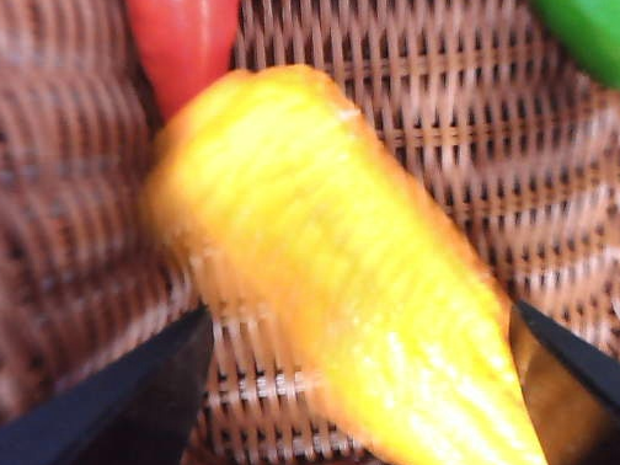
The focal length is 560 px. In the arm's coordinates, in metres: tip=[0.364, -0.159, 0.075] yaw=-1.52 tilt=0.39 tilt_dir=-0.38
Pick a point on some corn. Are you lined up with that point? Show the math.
Corn: pixel (343, 283)
Going straight down, the gripper lands at: (368, 319)
Error right in the picture: about -0.006 m
Error up in the picture: about 0.008 m
Picture right, in the arm's axes = (cos(yaw), sin(yaw)) = (cos(-1.52), sin(-1.52)) = (0.051, -0.999)
Picture up, in the arm's axes = (-sin(yaw), cos(yaw)) = (0.999, 0.051)
Move = error right * picture right + error up * picture up = -0.006 * (0.051, -0.999) + 0.008 * (0.999, 0.051) = (0.008, 0.006) m
New position = tip + move = (0.364, -0.159) + (0.008, 0.006) = (0.372, -0.153) m
Distance to move = sqrt(0.008^2 + 0.006^2) = 0.010 m
Lined up (within 0.02 m)? 0.010 < 0.02, so yes
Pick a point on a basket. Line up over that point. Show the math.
Basket: pixel (60, 135)
Going straight down, the gripper lands at: (368, 319)
Error right in the picture: about -0.062 m
Error up in the picture: about 0.040 m
Picture right, in the arm's axes = (cos(yaw), sin(yaw)) = (cos(-1.52), sin(-1.52)) = (0.051, -0.999)
Picture up, in the arm's axes = (-sin(yaw), cos(yaw)) = (0.999, 0.051)
Move = error right * picture right + error up * picture up = -0.062 * (0.051, -0.999) + 0.040 * (0.999, 0.051) = (0.037, 0.064) m
New position = tip + move = (0.364, -0.159) + (0.037, 0.064) = (0.401, -0.095) m
Distance to move = sqrt(0.037^2 + 0.064^2) = 0.074 m
Already lined up (within 0.02 m)? 0.074 >= 0.02, so no
